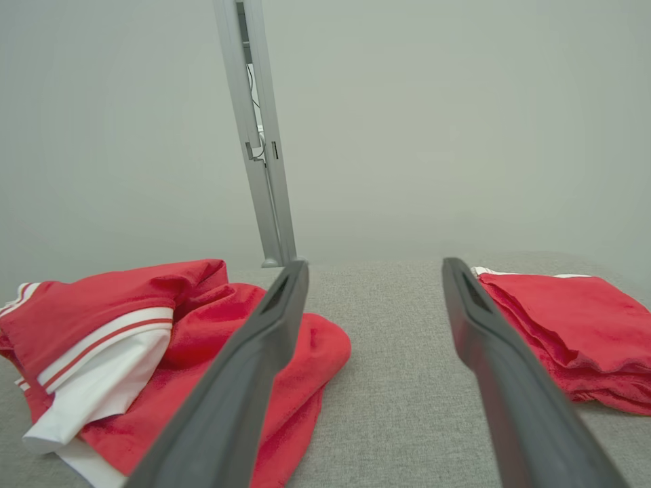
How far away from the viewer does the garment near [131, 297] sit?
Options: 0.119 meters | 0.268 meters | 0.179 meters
0.268 meters
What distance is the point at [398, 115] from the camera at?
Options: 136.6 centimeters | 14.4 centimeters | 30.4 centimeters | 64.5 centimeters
64.5 centimeters
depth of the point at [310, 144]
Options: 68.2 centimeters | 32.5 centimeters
68.2 centimeters
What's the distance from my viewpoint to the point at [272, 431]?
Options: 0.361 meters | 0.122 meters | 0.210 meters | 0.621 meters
0.210 meters
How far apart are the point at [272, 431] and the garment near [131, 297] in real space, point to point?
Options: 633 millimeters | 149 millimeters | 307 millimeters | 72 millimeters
149 millimeters
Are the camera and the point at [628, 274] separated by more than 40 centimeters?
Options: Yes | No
Yes
